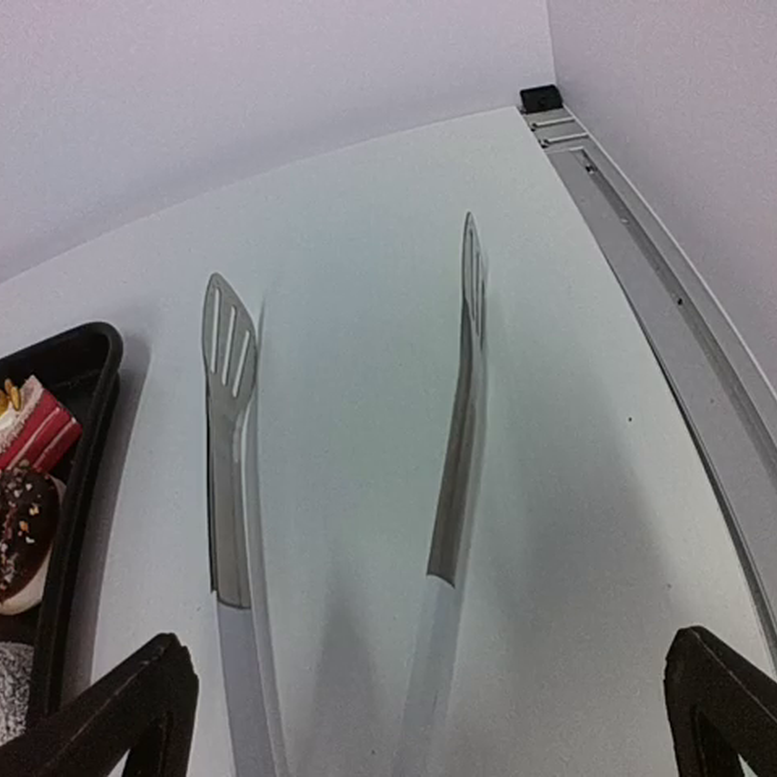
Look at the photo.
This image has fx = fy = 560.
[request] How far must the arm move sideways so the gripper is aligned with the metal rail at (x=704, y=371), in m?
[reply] 0.108 m to the right, roughly.
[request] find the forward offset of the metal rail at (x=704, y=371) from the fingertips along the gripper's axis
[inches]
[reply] About 4.8 in.
